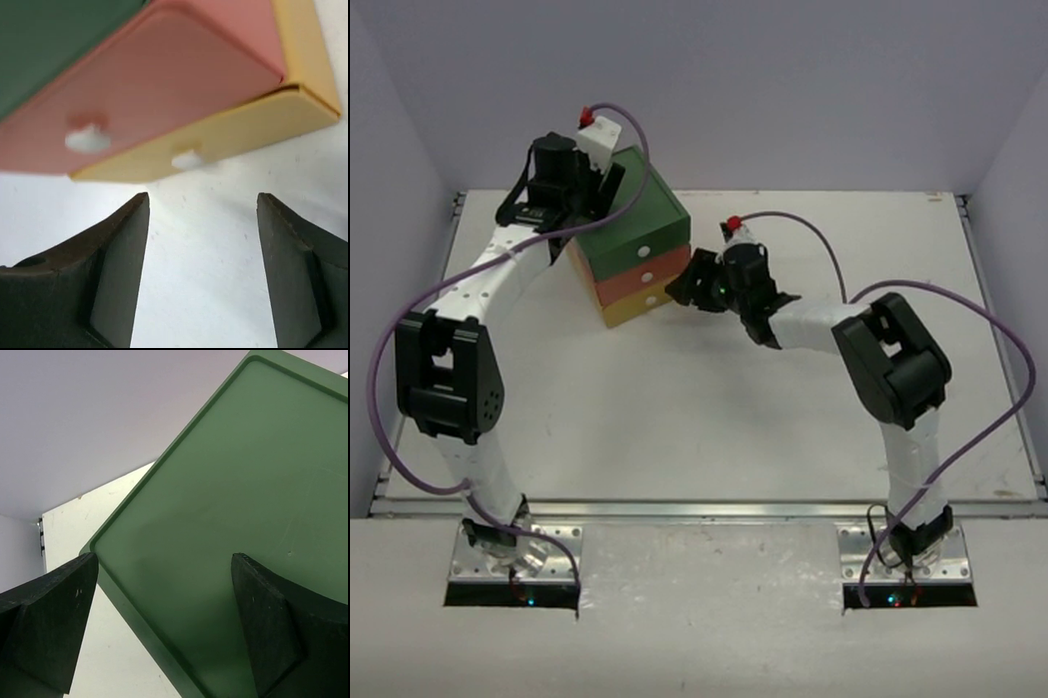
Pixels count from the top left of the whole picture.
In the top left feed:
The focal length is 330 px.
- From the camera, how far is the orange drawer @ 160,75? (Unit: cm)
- 12.2 cm
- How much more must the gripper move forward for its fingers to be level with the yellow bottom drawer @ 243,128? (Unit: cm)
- 4.9 cm
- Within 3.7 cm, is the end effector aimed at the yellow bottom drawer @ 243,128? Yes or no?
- yes
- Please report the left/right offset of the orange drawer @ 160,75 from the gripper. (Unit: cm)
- 1.5 cm to the left
